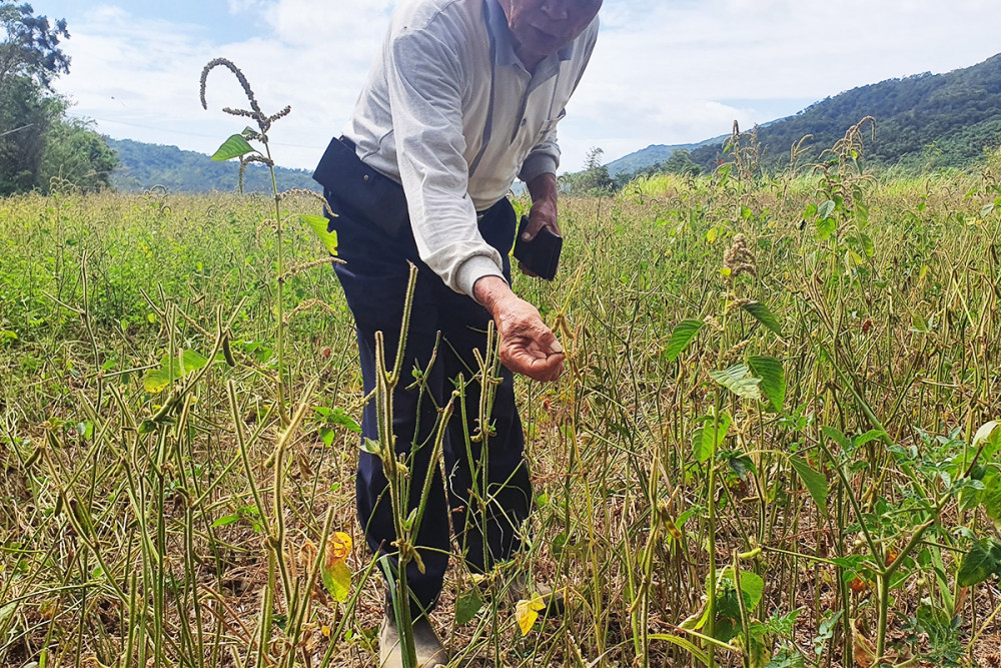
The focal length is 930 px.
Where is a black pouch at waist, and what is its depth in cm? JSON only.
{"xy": [361, 188], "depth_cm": 179.1}
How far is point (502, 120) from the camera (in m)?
1.837
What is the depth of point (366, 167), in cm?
180.8
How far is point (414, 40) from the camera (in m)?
1.641
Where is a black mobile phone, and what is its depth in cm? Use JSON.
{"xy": [539, 250], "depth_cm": 205.0}
